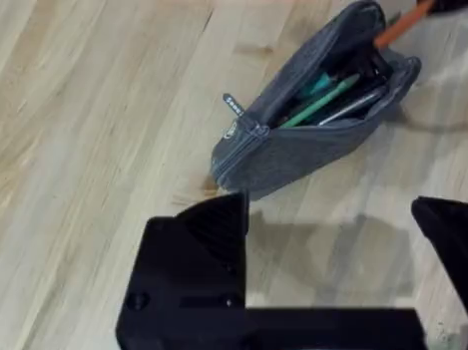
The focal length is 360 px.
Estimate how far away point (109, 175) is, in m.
0.42
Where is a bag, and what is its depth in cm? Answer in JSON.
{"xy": [268, 153], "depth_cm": 33.7}
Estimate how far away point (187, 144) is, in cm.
41.9
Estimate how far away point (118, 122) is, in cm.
43.3
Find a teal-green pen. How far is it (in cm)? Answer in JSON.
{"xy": [306, 115], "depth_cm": 38.4}
